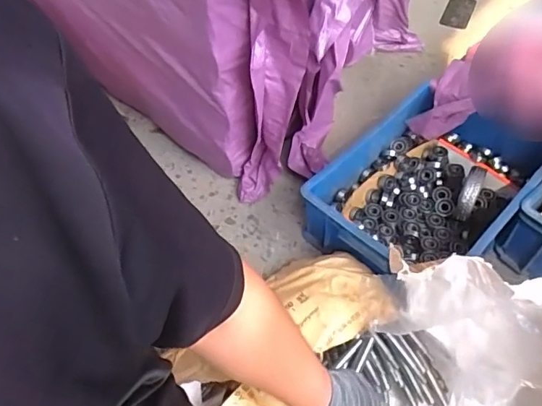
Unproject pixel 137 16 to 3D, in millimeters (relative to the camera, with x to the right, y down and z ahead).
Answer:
(-235, -329, 866)

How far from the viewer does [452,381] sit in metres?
0.755

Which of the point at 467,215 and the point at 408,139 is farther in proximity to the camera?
the point at 408,139

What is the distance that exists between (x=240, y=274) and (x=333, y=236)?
47.8cm

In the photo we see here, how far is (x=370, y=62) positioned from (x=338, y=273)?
647mm

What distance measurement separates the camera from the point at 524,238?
846mm

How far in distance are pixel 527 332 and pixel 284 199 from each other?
0.516m

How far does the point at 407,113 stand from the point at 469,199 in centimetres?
21.7

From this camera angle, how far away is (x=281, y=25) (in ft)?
2.636

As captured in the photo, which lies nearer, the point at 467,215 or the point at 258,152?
the point at 467,215

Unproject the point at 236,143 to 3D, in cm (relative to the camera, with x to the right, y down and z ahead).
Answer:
(-6.6, -11.7, 95.8)

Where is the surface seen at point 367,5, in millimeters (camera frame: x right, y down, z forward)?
(223, -455, 1128)

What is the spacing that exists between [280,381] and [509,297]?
30.4 cm

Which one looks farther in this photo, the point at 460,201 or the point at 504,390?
the point at 460,201

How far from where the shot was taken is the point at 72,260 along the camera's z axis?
0.202 meters

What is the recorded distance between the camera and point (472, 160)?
96.5 cm

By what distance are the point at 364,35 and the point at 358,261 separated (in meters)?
0.589

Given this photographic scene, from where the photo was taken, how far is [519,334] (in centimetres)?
62.7

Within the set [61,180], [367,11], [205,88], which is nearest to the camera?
[61,180]

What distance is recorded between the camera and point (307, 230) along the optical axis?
3.143ft

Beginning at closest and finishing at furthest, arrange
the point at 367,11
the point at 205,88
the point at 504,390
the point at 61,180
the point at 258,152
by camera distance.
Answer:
the point at 61,180
the point at 504,390
the point at 205,88
the point at 258,152
the point at 367,11

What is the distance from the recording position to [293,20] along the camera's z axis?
78.1 centimetres

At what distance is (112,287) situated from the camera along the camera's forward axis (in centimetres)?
21.4
